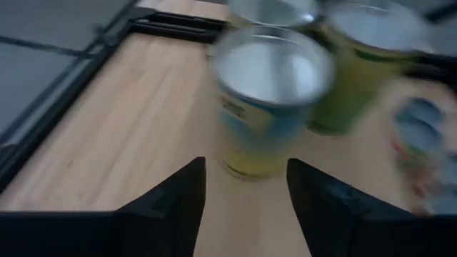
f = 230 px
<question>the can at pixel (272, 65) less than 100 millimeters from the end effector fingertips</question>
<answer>Yes.</answer>
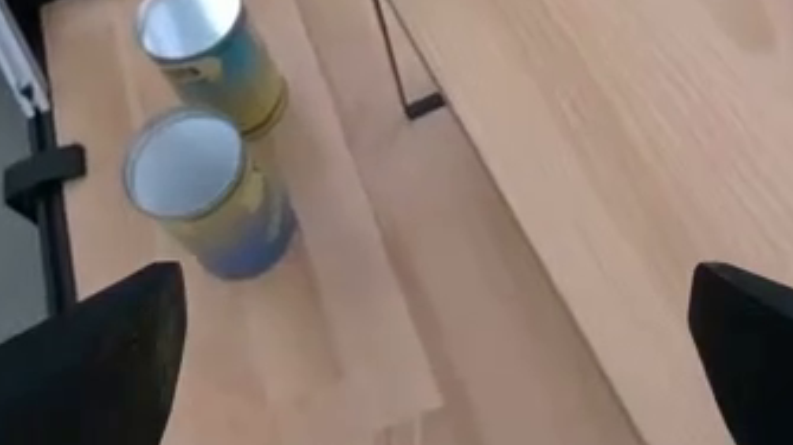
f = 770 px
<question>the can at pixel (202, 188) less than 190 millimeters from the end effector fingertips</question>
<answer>No.</answer>
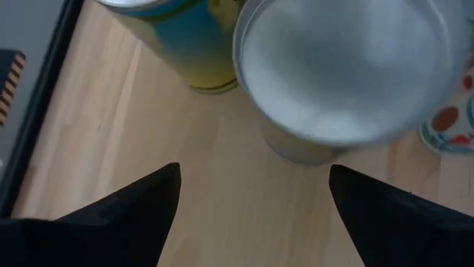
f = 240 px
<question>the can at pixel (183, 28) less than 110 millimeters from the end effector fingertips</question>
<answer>Yes.</answer>
